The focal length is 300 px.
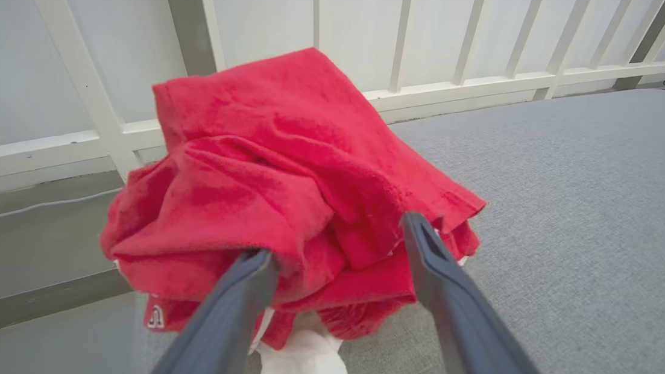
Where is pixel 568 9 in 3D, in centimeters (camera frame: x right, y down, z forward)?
(65.5, -49.5, 80.1)

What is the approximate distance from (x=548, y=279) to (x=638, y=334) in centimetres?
5.2

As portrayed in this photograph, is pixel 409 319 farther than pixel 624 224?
No

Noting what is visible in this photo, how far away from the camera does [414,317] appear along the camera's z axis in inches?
6.27

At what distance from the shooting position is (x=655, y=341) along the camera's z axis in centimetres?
15.0

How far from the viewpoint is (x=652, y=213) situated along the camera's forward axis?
0.741ft

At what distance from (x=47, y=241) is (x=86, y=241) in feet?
0.23

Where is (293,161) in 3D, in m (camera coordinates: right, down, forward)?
(-0.016, -0.010, 0.121)

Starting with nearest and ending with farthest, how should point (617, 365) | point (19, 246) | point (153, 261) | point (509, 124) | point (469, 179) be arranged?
point (153, 261) < point (617, 365) < point (469, 179) < point (509, 124) < point (19, 246)

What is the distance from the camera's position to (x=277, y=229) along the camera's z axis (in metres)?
0.10

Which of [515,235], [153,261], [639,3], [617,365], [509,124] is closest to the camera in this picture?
[153,261]

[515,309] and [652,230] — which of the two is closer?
[515,309]

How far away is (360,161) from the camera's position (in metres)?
0.12

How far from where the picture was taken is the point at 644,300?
0.549 ft

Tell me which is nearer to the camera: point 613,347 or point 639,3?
point 613,347

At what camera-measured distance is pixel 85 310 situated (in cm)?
48.8

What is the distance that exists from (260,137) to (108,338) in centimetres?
54.4

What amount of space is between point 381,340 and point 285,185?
10.0cm

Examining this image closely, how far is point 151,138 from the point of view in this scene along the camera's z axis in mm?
570

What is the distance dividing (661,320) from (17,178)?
0.99 metres

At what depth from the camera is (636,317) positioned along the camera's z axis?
0.523 feet

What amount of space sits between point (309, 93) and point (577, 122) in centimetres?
35.6

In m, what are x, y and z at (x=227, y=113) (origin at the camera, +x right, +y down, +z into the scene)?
(-0.045, -0.031, 0.127)
